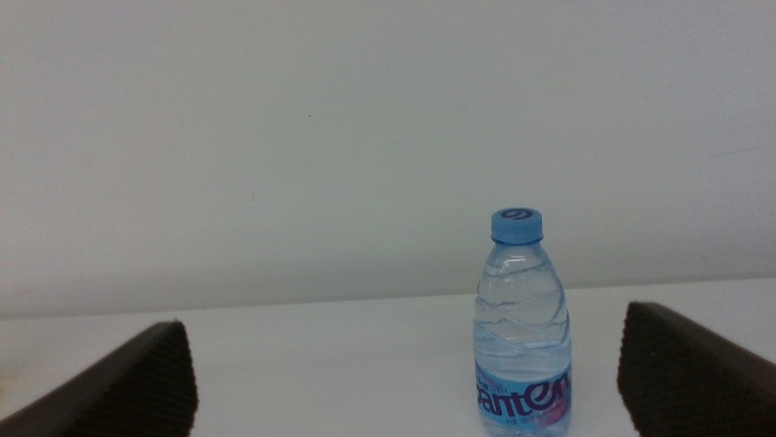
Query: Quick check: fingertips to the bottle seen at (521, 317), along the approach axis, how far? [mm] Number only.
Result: 201
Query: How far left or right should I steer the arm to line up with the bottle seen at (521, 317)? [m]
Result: right: 0.078
